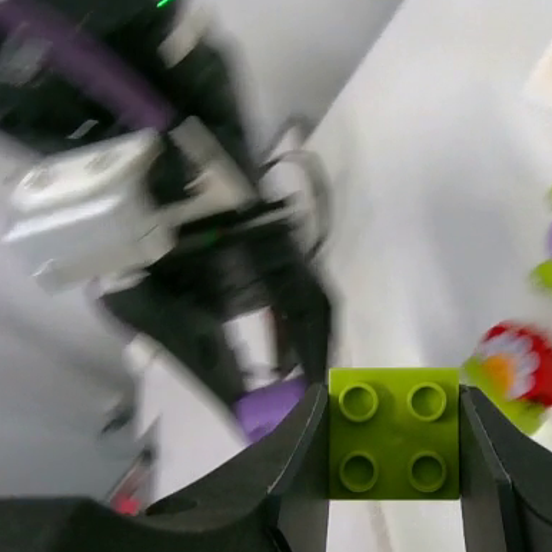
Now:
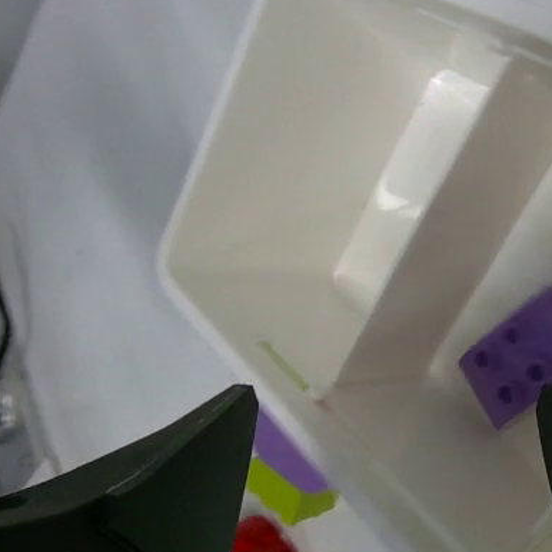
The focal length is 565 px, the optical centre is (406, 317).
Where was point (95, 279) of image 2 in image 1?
[404, 190]
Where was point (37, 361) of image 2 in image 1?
[338, 260]
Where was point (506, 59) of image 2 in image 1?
out of view
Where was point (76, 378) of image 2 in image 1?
[372, 265]
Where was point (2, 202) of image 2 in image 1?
[328, 156]
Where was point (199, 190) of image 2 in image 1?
out of view
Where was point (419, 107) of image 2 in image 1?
out of view
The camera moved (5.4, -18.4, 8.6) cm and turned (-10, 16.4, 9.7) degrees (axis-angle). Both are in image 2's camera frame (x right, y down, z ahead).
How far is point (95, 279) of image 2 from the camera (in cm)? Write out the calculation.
Match in image 1: (404, 190)
Lens distortion: small
With the camera's turn undone = (404, 190) rotated by (10, -16.4, -9.7) degrees = (199, 88)
Shift in y = 88 - 279 = -191 px
Pixels from centre = 88 - 317 = -229 px
Depth = (focal length * move down - pixels from centre * move ahead) / shift = (565 * (-18.4) - (-229) * 8.6) / (-191) = (-10396 - (-1969.4)) / (-191) = -8426.6 / (-191) = 44.1 cm
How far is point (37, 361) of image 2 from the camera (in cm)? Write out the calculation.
Match in image 1: (338, 260)
Lens distortion: small
With the camera's turn undone = (338, 260) rotated by (10, -16.4, -9.7) degrees = (139, 177)
Shift in y = 177 - 361 = -184 px
Pixels from centre = 177 - 317 = -140 px
Depth = (focal length * move down - pixels from centre * move ahead) / shift = (565 * (-18.4) - (-140) * 8.6) / (-184) = (-10396 - (-1204)) / (-184) = -9192 / (-184) = 50.0 cm
